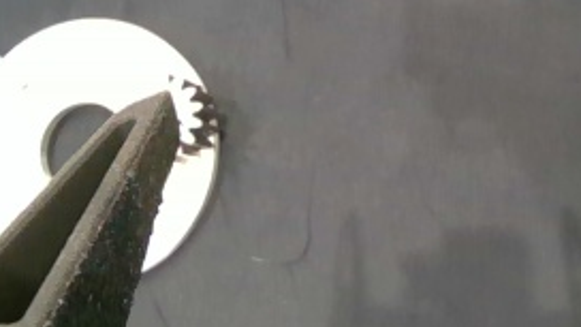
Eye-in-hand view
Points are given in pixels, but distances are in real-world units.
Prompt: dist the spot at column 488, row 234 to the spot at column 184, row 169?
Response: Roughly 15.5 centimetres in a straight line.

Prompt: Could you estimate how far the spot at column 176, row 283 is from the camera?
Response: Somewhere near 36.3 centimetres.

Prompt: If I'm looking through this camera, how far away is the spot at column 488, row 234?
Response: Approximately 32.7 centimetres.

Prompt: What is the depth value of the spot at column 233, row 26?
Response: 36.7 centimetres from the camera.

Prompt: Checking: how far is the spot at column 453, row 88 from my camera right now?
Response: The spot at column 453, row 88 sits about 33.6 centimetres away.

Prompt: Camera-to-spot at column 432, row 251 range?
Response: Looks like 33.3 centimetres.

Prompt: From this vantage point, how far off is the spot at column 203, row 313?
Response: Roughly 35.8 centimetres.

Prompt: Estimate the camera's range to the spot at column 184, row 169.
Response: Approximately 36.1 centimetres.

